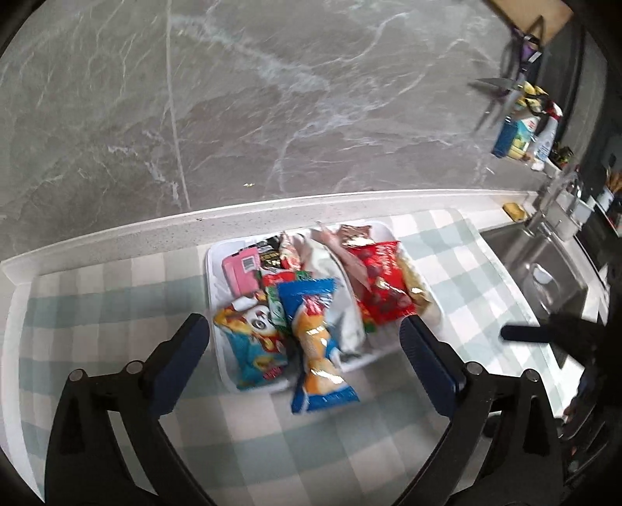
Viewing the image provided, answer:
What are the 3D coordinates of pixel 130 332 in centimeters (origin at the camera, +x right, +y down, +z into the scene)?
(-25.0, 11.7, 26.1)

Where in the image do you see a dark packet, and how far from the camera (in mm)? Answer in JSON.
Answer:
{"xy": [270, 255], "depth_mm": 339}

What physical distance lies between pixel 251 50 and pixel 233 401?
1.346 feet

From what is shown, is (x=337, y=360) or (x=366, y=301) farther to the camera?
(x=366, y=301)

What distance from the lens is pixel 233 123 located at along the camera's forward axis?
0.264 meters

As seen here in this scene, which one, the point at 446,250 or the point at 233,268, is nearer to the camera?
the point at 233,268

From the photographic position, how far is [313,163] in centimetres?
35.4

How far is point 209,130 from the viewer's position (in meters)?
0.259

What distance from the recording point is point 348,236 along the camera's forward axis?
0.359m

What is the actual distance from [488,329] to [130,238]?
2.138 feet

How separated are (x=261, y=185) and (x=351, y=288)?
20.2cm

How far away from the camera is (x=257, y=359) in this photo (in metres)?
0.229

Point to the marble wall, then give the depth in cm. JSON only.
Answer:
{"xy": [272, 97], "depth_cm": 25.4}

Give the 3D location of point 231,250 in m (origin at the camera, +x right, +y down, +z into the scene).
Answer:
(-0.114, 0.000, 0.360)

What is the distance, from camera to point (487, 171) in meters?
0.518

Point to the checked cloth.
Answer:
[97,311]

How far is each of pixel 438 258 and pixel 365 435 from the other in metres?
0.363

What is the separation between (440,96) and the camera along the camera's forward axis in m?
0.307

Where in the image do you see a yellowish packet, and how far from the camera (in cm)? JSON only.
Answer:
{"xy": [416, 288], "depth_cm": 32.5}

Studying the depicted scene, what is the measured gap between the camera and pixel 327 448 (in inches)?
8.25

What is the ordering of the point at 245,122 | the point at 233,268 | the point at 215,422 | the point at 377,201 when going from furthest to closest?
the point at 377,201
the point at 233,268
the point at 245,122
the point at 215,422
